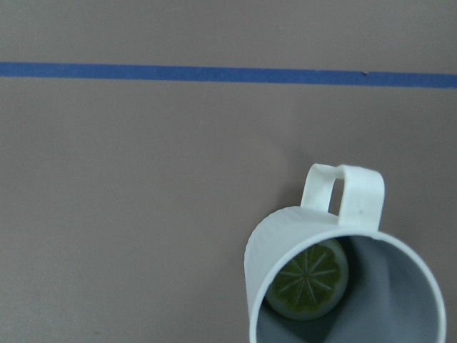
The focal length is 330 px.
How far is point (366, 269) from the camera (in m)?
0.204
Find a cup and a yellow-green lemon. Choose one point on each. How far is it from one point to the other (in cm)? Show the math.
Cup: at (358, 197), depth ≈ 14.6 cm
Yellow-green lemon: at (308, 278), depth ≈ 21.7 cm
Offset across the image ≈ 5.8 cm
Depth offset = 21.7 - 14.6 = 7.1 cm
Distance = √(offset across the image² + depth offset²) = √(5.8² + 7.1²) = 9.2 cm
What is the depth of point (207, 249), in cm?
23.2
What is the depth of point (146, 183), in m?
0.230
